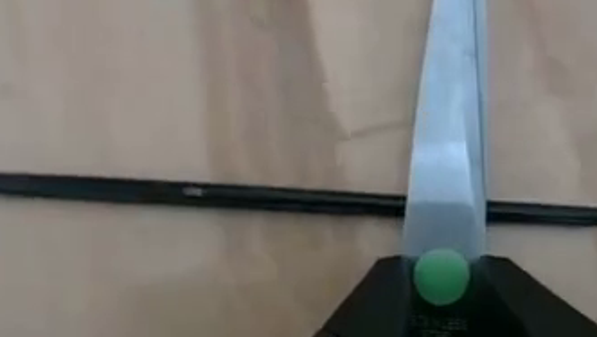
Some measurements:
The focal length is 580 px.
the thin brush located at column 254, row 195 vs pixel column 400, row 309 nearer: pixel column 400, row 309
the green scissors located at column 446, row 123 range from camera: 10.5 centimeters
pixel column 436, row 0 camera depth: 11.4 centimeters
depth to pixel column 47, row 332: 11.9 centimeters
